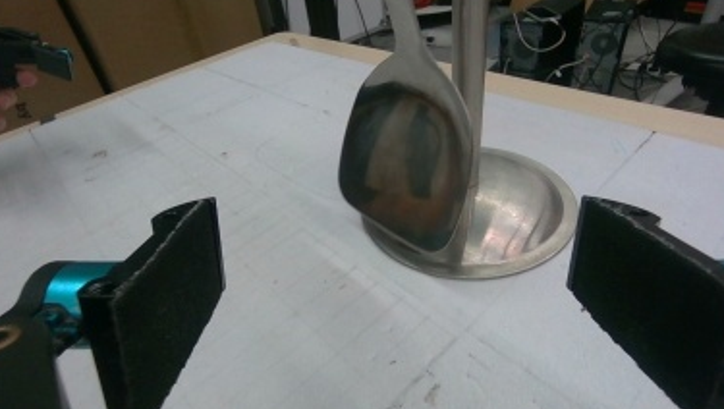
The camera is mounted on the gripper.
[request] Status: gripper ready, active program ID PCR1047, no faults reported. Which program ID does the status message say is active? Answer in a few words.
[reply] Program ID PCR1047
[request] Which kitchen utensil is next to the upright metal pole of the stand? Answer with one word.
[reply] Spatula
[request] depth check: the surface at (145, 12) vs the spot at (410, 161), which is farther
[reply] surface at (145, 12)
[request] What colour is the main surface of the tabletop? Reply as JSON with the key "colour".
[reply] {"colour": "white"}
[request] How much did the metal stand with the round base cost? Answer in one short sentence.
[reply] I can't tell its price from the photo.
